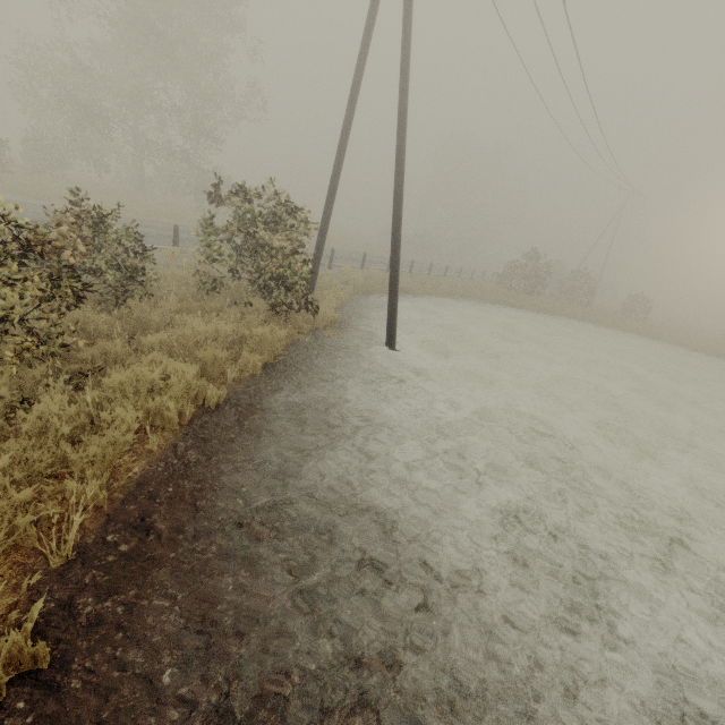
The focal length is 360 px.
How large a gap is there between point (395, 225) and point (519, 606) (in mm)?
8145

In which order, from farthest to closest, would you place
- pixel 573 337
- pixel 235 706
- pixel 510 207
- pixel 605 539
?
pixel 510 207, pixel 573 337, pixel 605 539, pixel 235 706

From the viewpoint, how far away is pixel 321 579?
3.26 m

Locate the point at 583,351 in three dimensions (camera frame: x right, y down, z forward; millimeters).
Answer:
(10157, -494, 16625)

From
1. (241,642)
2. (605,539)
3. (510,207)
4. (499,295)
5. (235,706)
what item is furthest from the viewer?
(510,207)

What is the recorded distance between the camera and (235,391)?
5.76 meters

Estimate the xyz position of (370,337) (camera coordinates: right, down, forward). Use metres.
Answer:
(0.24, -0.73, 10.34)

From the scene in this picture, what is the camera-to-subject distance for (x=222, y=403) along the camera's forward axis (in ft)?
17.6

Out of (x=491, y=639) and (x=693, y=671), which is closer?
(x=491, y=639)

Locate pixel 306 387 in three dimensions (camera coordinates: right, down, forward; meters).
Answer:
(-1.01, 0.46, 6.52)

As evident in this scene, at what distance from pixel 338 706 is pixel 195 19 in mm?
31744

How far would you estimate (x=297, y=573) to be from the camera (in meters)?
3.25

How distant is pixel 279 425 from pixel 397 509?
80.5 inches

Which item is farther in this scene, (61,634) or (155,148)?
(155,148)

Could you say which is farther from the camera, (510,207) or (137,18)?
(510,207)

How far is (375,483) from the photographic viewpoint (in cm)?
466

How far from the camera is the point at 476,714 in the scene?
2.62m

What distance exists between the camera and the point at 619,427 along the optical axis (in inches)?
352

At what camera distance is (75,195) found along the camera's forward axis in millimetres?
6066

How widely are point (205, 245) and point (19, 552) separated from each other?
6.60 metres
